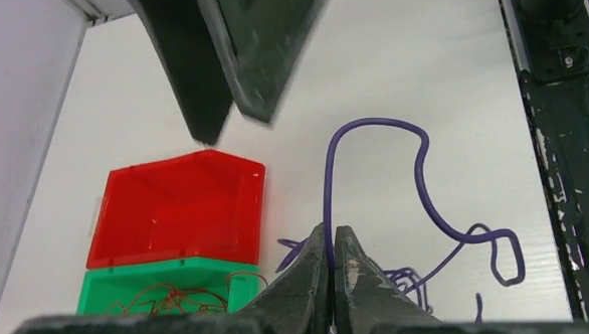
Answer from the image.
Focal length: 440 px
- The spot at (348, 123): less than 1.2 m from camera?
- Yep.
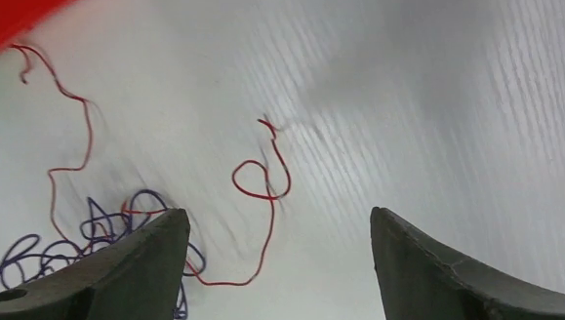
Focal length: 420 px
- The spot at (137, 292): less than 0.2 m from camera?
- Yep.
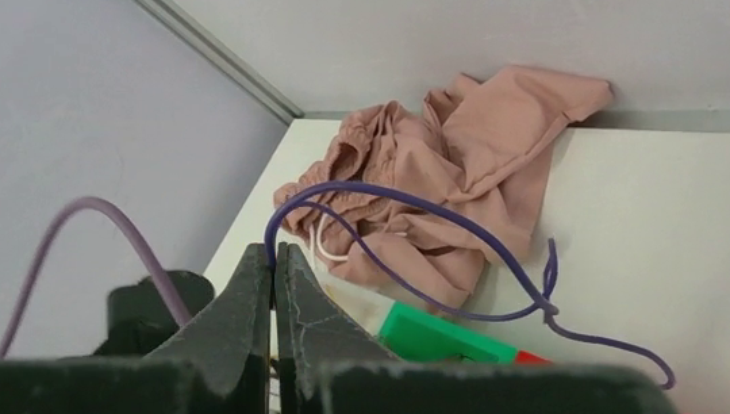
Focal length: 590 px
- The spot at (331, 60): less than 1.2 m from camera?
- Yep.
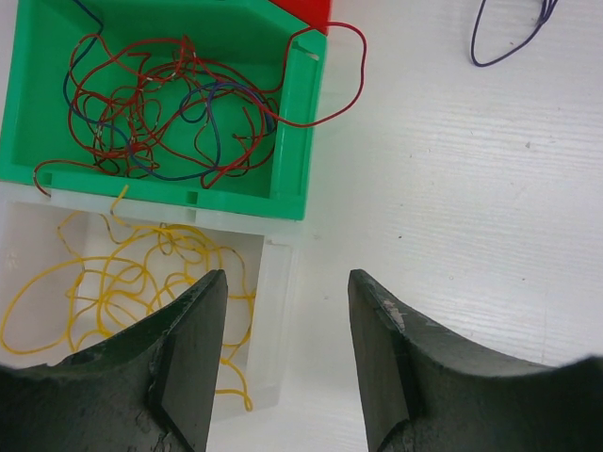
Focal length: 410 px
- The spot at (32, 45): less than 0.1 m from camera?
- Nope.
